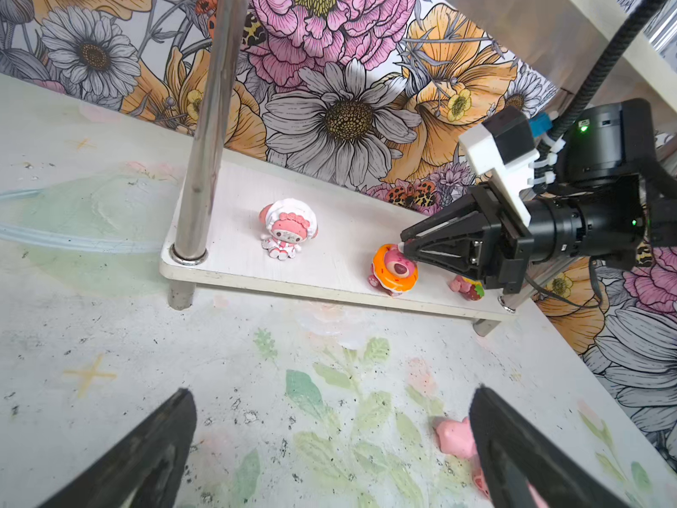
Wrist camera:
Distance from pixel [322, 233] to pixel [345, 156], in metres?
0.345 m
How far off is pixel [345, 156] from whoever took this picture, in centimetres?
65.9 cm
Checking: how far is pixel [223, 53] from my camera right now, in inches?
6.2 in
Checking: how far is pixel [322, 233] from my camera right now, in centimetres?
37.2 cm
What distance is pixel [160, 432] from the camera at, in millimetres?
77 mm
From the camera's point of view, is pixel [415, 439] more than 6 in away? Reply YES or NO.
YES
